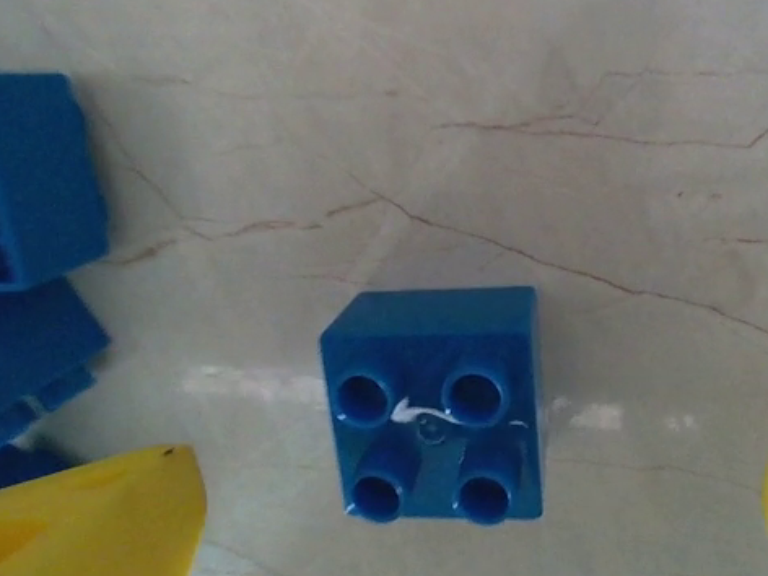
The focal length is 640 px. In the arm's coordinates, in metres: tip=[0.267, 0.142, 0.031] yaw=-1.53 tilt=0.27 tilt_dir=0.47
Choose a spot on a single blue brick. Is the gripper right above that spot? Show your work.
Single blue brick: at (433, 404)
Where the gripper would land: (481, 475)
Error right in the picture: about -0.008 m
Error up in the picture: about 0.010 m
Picture right, in the arm's axes = (cos(yaw), sin(yaw)) = (cos(-1.53), sin(-1.53)) = (0.041, -0.999)
Picture up, in the arm's axes = (-sin(yaw), cos(yaw)) = (0.999, 0.041)
Move = error right * picture right + error up * picture up = -0.008 * (0.041, -0.999) + 0.010 * (0.999, 0.041) = (0.010, 0.008) m
New position = tip + move = (0.267, 0.142) + (0.010, 0.008) = (0.277, 0.150) m
Distance to move = sqrt(0.010^2 + 0.008^2) = 0.013 m
Lined up (within 0.02 m)? 0.013 < 0.02, so yes
